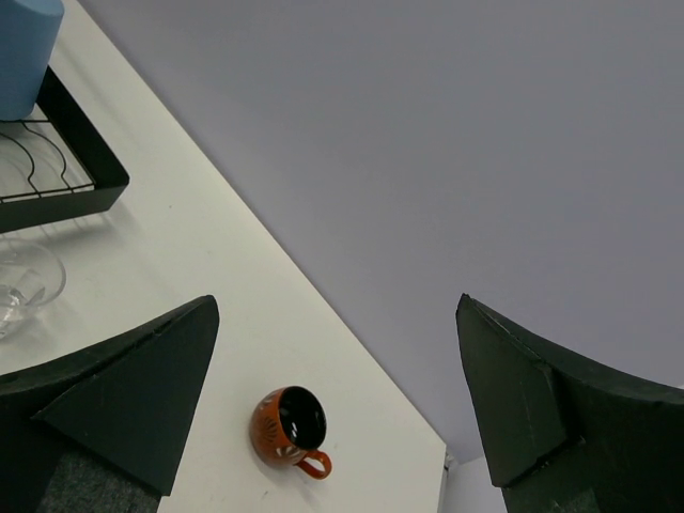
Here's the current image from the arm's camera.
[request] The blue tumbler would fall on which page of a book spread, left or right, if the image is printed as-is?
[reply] Left
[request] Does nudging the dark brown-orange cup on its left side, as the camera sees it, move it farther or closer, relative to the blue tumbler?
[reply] Farther
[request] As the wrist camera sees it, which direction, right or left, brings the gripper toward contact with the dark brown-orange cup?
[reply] Left
